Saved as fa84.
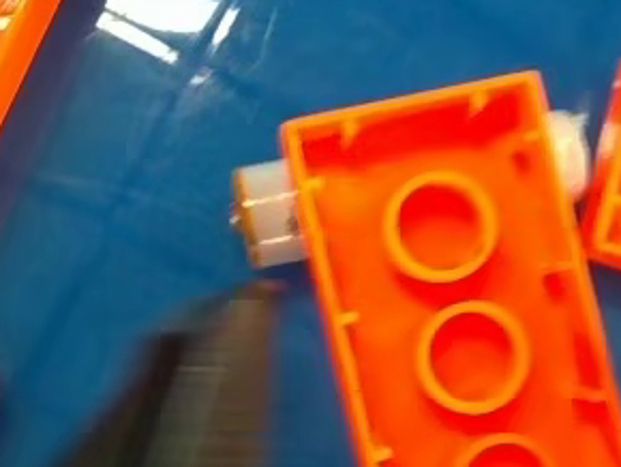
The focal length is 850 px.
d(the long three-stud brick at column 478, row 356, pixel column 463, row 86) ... 3.2 centimeters
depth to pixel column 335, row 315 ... 9.5 centimeters
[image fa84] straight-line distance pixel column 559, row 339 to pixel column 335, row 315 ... 2.7 centimeters
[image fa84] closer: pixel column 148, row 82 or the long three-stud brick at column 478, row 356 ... The long three-stud brick at column 478, row 356
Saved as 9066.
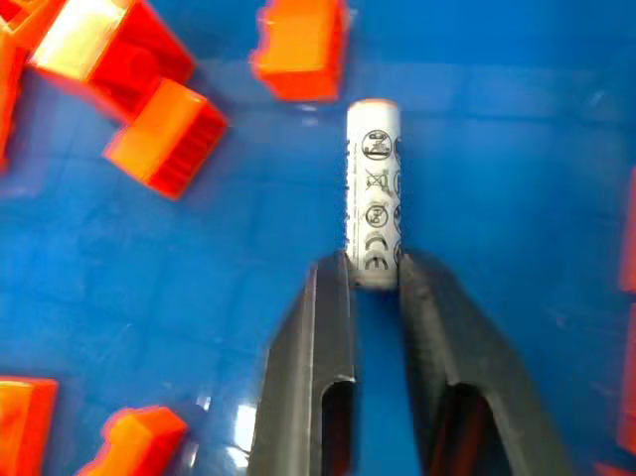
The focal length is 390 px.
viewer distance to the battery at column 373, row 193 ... 9.7 centimeters
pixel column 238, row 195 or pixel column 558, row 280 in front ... Pixel column 558, row 280
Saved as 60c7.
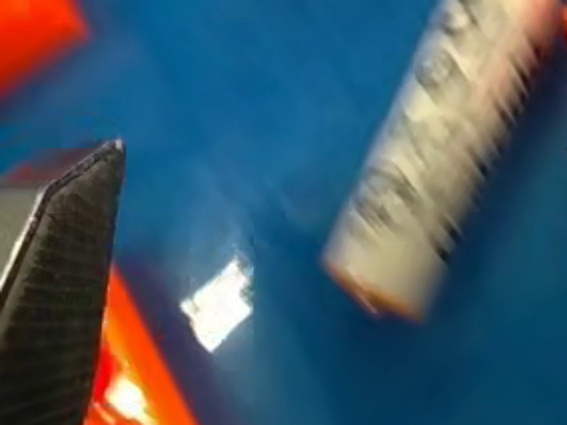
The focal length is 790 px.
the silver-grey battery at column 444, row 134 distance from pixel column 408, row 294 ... 2.2 centimeters
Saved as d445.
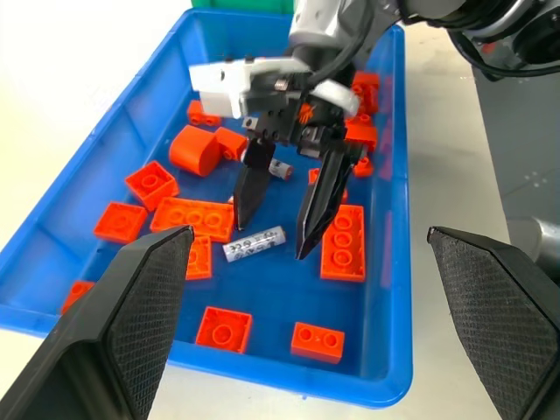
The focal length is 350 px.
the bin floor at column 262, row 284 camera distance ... 24.1 centimeters
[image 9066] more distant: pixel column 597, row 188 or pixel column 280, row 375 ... Pixel column 597, row 188
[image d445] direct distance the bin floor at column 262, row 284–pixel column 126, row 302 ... 18.3 centimeters
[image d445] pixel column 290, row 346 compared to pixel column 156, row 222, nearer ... Pixel column 290, row 346
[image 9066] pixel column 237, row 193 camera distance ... 13.0 centimeters
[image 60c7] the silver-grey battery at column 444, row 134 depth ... 10.7 centimeters
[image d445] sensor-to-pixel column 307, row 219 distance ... 21.4 centimeters
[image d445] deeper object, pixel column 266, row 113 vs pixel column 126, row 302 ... Pixel column 266, row 113
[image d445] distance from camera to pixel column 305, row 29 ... 21.3 centimeters
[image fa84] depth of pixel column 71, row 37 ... 12.1 centimeters
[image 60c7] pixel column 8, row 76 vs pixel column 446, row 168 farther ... Pixel column 8, row 76
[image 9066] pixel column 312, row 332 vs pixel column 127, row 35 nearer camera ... Pixel column 312, row 332
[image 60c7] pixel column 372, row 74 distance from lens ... 12.2 centimeters
